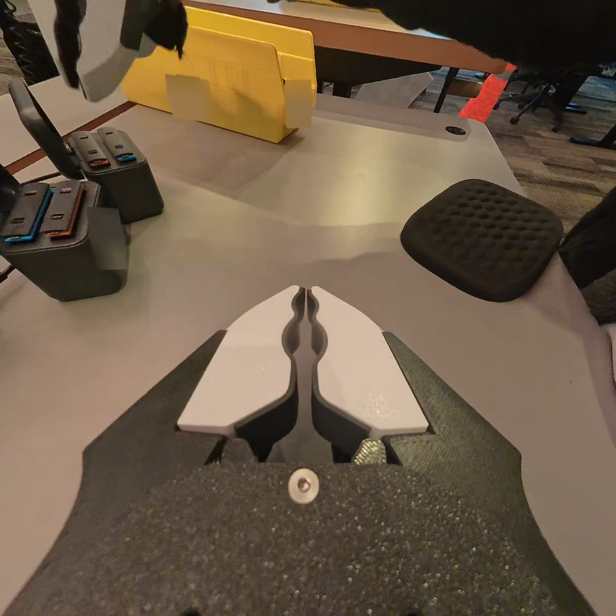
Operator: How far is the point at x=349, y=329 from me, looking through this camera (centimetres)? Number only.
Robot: 9.6
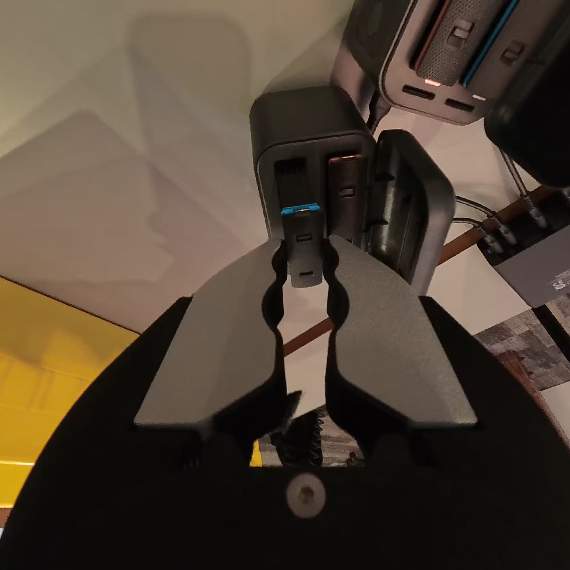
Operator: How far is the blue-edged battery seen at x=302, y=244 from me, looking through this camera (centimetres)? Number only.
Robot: 12.6
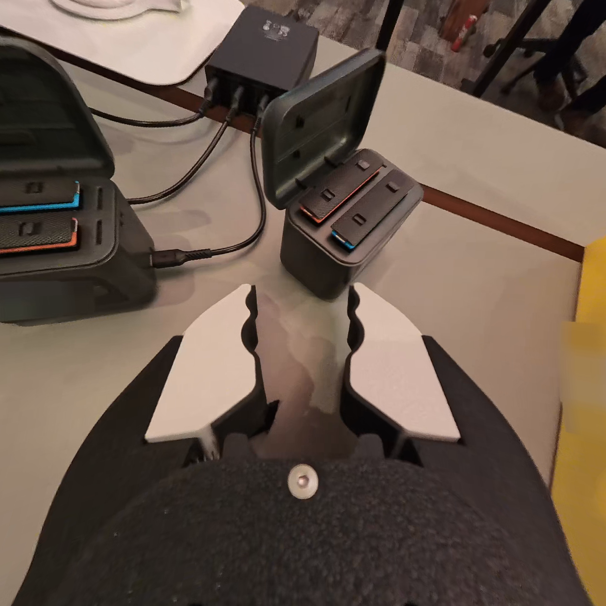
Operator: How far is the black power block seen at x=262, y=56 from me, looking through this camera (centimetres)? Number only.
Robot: 20.2
